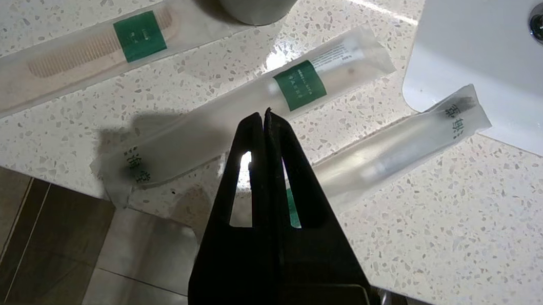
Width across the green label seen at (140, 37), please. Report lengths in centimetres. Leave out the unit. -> 2.8
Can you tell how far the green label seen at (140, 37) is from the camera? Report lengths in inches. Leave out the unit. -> 8.8
